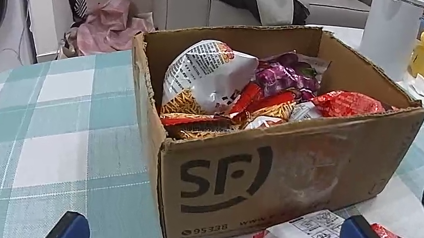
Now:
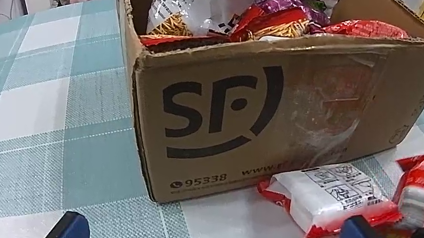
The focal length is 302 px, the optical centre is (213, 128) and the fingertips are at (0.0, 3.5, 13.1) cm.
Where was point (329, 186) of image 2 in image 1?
[314, 232]
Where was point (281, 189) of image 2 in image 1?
out of view
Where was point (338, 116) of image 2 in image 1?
[319, 177]
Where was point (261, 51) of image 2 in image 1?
[255, 137]
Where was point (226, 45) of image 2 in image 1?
[229, 133]
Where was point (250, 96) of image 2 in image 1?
[247, 168]
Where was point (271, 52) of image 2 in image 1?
[262, 137]
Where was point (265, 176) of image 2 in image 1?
[259, 227]
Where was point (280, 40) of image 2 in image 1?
[270, 124]
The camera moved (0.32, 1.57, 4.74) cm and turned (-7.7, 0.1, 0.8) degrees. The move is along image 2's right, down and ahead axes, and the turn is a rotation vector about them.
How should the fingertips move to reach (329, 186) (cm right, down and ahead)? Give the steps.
Same point in image 1: (314, 232)
Lens distortion: too large to triangulate
Depth by eye ≈ 18.4 cm
Right of the camera ≈ 7.5 cm
Down from the camera ≈ 3.8 cm
Offset = (right, down, depth) − fingertips = (7.5, 3.8, 18.4) − (0.0, 3.5, 13.1) = (7.5, 0.3, 5.3) cm
Between the fingers? no
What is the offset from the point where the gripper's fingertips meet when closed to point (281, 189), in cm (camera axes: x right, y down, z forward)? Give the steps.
Same point in image 1: out of view, so can't triangulate
Depth by eye ≈ 19.5 cm
Right of the camera ≈ 4.5 cm
Down from the camera ≈ 4.1 cm
Offset = (right, down, depth) − fingertips = (4.5, 4.1, 19.5) − (0.0, 3.5, 13.1) = (4.5, 0.6, 6.4) cm
Between the fingers? no
